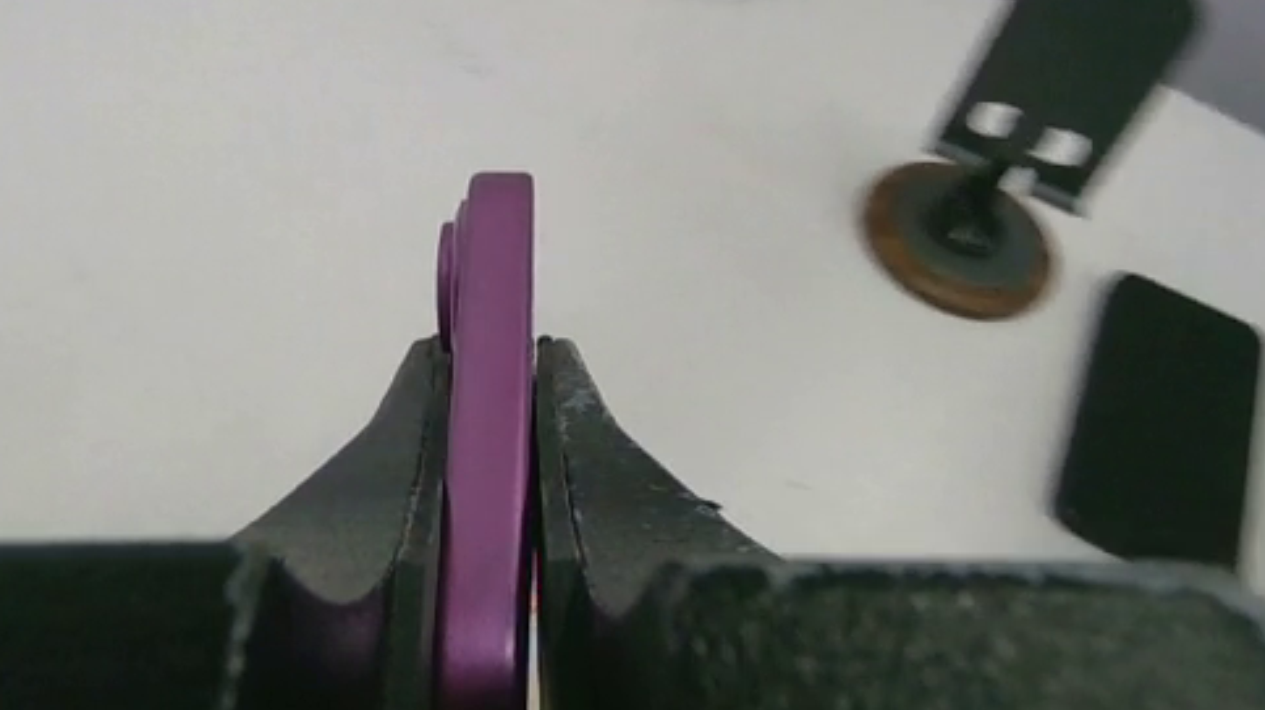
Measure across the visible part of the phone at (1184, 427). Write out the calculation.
Real size ≈ 7.4 cm
Edges: (1079, 406), (1254, 441)
Size in the image = √((1254 - 1079)² + (441 - 406)²) = 178 px
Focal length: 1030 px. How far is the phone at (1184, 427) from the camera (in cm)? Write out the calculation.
Depth = focal length × real size / size in the image = 1030 × 7.4 / 178 = 42.8 cm
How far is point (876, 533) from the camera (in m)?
0.385
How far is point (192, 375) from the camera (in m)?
0.398
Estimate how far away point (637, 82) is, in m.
0.531
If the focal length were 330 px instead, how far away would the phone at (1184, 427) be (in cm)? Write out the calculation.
Depth = focal length × real size / size in the image = 330 × 7.4 / 178 = 13.7 cm
